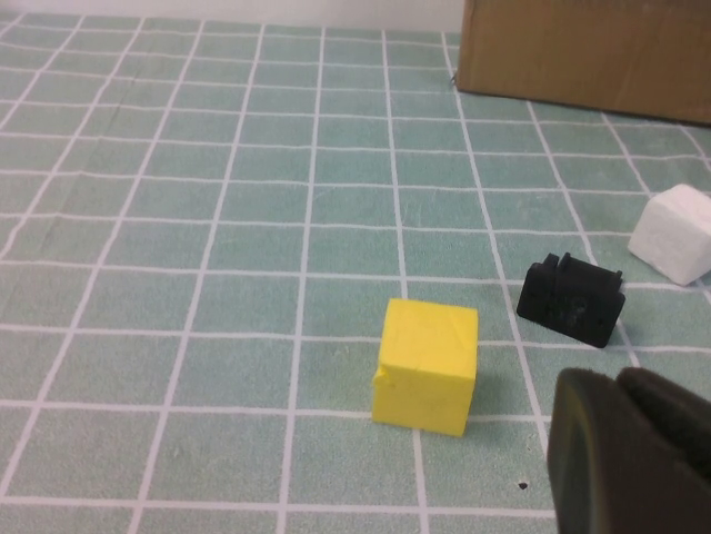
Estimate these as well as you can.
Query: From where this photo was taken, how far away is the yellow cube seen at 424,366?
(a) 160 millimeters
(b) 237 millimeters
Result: b
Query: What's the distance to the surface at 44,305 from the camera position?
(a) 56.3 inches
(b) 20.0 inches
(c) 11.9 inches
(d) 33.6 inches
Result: c
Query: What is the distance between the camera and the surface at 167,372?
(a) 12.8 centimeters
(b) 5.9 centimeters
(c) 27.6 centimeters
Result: c
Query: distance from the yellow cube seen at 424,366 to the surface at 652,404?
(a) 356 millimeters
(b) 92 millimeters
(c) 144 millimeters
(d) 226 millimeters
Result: c
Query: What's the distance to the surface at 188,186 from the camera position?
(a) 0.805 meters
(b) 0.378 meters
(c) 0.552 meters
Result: b
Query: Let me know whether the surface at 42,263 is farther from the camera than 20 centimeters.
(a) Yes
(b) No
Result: a
